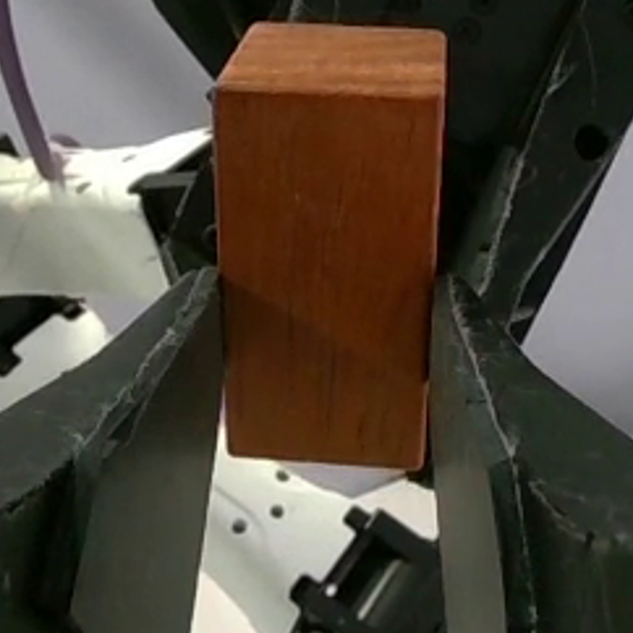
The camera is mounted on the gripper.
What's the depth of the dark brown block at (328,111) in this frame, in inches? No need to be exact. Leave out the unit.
5

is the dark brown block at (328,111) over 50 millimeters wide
nope

